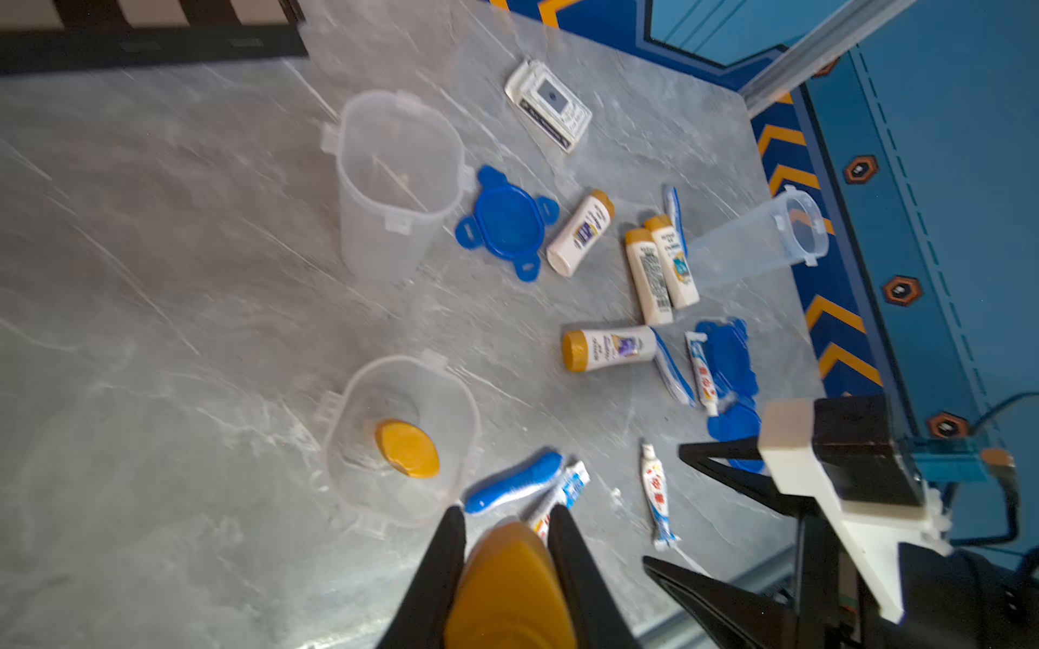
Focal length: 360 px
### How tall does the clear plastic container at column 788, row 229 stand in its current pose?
14cm.

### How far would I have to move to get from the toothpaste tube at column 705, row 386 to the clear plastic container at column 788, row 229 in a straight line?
19cm.

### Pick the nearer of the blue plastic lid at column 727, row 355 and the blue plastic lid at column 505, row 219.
The blue plastic lid at column 505, row 219.

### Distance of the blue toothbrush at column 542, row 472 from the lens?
35cm.

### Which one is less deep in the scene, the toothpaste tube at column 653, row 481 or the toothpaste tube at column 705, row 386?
The toothpaste tube at column 653, row 481.

